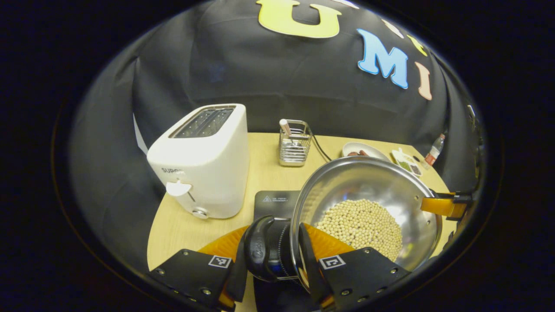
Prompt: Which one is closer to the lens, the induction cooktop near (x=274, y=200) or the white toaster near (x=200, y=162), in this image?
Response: white toaster

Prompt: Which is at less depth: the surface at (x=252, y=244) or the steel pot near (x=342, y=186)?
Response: surface at (x=252, y=244)

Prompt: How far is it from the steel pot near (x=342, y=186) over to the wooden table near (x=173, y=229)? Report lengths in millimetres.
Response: 350

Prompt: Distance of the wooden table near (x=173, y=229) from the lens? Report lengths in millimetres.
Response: 191

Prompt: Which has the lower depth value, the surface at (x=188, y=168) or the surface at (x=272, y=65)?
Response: surface at (x=188, y=168)

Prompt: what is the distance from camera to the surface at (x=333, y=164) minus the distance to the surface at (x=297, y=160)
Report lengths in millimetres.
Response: -181

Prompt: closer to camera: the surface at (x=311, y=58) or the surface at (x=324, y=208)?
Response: surface at (x=324, y=208)

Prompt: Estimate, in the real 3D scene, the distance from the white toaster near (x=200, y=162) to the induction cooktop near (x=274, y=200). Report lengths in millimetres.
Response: 147

